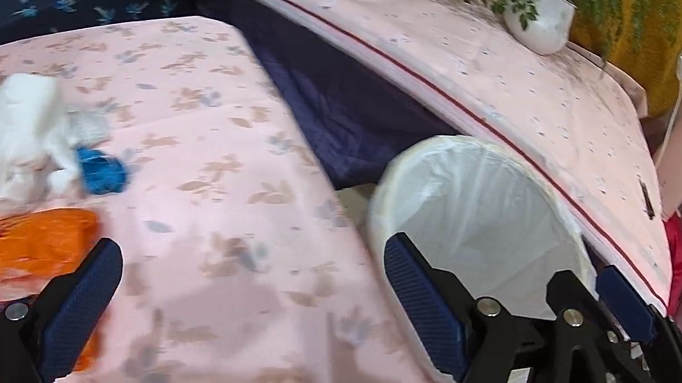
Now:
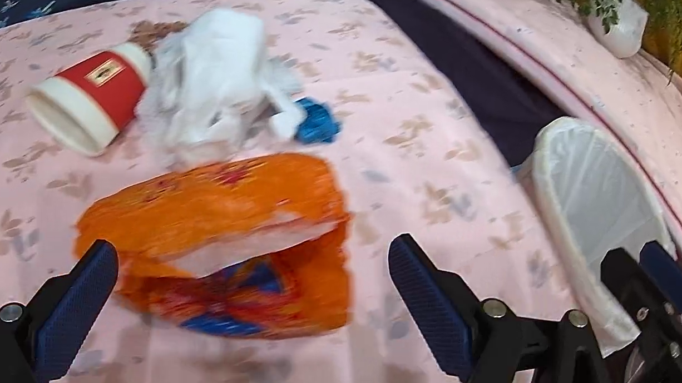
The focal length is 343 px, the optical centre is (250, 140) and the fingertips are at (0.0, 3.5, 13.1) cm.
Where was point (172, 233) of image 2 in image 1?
out of view
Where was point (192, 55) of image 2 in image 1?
out of view
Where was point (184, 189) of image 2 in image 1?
out of view
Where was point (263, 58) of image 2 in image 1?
[58, 115]
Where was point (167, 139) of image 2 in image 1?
out of view
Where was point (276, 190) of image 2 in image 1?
[19, 248]
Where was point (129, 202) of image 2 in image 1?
out of view
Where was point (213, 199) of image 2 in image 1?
out of view
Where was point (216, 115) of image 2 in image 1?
[9, 174]
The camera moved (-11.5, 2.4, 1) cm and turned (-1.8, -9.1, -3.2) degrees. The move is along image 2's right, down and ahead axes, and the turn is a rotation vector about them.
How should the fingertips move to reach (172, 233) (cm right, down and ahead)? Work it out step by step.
In image 1: out of view, so can't triangulate
Depth by eye ≈ 13.3 cm
Right of the camera ≈ -3.2 cm
Down from the camera ≈ 3.8 cm
Offset = (right, down, depth) − fingertips = (-3.2, 3.8, 13.3) − (0.0, 3.5, 13.1) = (-3.2, 0.3, 0.2) cm
Would closing now pinch that exact spot? maybe
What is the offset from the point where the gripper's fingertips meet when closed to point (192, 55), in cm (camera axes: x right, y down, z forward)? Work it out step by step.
In image 1: out of view, so can't triangulate
Depth by eye ≈ 21.2 cm
Right of the camera ≈ -3.7 cm
Down from the camera ≈ -5.4 cm
Offset = (right, down, depth) − fingertips = (-3.7, -5.4, 21.2) − (0.0, 3.5, 13.1) = (-3.7, -8.9, 8.1) cm
Would closing now pinch that exact spot? no
